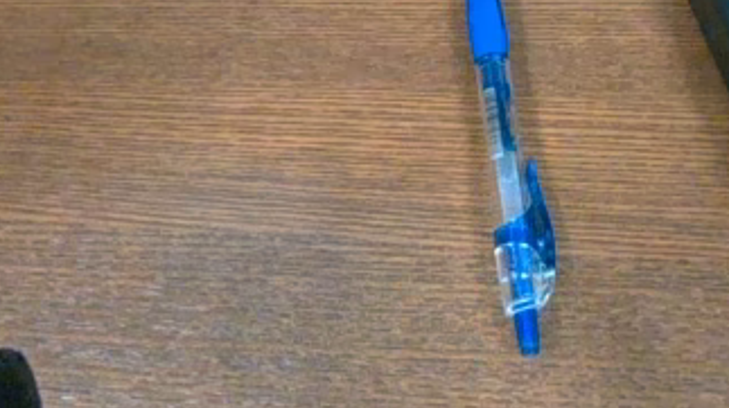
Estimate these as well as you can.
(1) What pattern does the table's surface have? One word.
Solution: Woodgrain
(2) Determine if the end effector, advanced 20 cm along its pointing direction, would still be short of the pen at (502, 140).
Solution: No
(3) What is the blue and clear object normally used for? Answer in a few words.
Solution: Writing on paper
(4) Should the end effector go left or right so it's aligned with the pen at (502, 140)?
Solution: Right
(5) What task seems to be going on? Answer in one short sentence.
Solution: The gripper seems to be approaching a pen on a table to pick it up.
